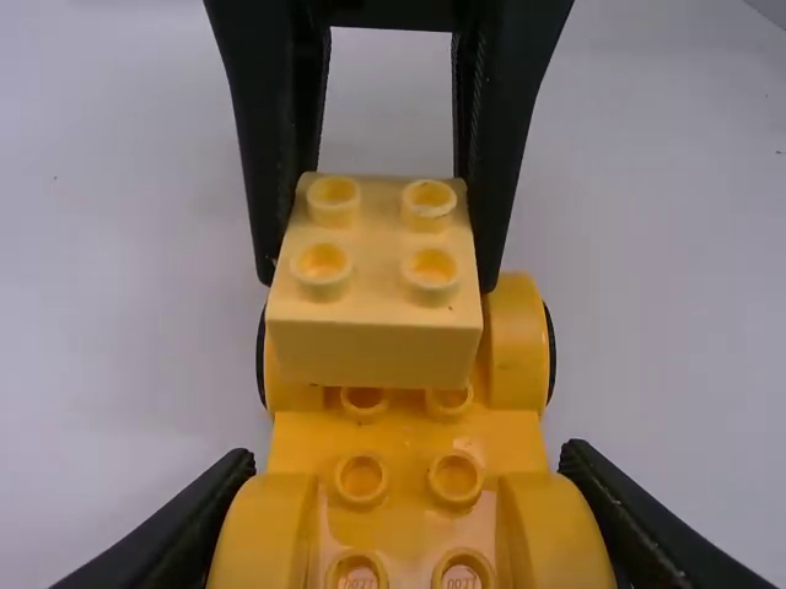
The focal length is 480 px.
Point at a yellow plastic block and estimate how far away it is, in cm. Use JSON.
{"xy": [375, 300], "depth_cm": 7.4}
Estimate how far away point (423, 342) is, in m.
0.074
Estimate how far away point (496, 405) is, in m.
0.095
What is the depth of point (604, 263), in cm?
14.9
